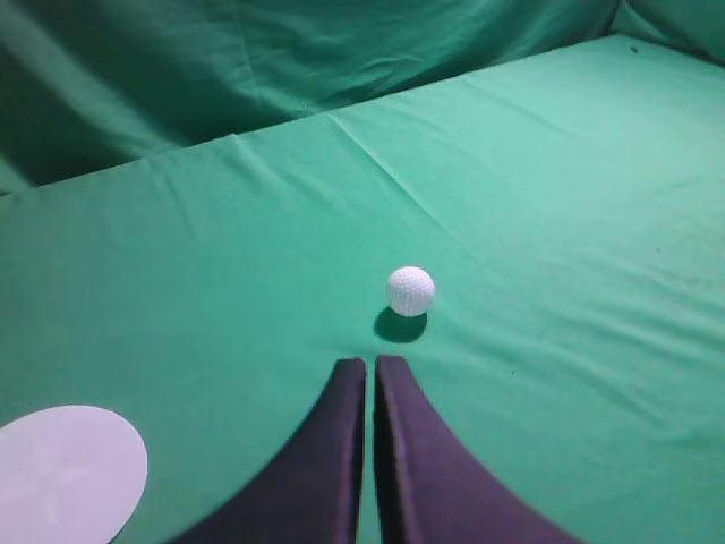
**I want the one farther from the camera, the ball at (410, 290) or the flat white round plate at (62, 474).**
the ball

**Distance, the ball at (410, 290) to the table cloth at (374, 170)?**
8.2 inches

**Report the point-to-point distance between the surface at (378, 70) and the flat white round plate at (62, 474).**
21.8 inches

